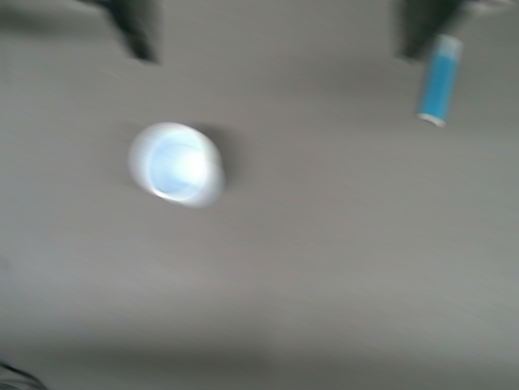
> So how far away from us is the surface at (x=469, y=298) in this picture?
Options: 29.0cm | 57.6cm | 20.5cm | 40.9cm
57.6cm
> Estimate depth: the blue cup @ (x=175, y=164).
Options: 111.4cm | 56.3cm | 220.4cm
56.3cm
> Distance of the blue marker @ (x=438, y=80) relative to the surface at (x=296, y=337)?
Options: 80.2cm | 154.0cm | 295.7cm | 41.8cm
41.8cm
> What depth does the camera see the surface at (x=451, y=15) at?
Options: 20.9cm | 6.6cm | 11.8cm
11.8cm
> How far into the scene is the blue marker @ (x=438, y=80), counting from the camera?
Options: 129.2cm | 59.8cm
59.8cm
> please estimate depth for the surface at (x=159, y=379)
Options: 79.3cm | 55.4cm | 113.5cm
55.4cm
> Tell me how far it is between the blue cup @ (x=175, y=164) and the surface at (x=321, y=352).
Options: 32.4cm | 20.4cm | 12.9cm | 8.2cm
32.4cm
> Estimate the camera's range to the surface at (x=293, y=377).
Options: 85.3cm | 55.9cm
55.9cm
